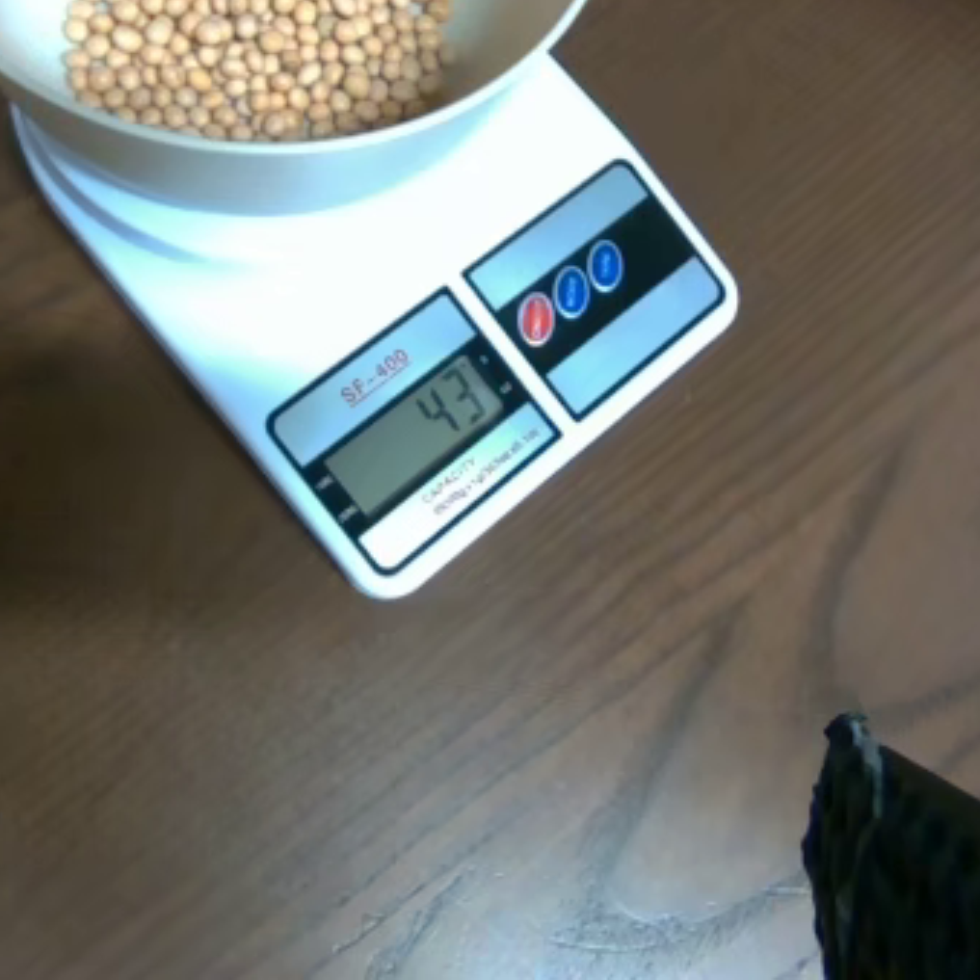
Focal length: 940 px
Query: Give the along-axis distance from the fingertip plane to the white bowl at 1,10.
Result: 19.5 cm
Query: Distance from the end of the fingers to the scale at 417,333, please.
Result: 18.8 cm
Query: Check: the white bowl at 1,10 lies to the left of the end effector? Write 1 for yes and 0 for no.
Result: 1
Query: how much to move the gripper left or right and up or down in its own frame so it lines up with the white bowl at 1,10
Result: 10.3 cm to the left and 7.1 cm up
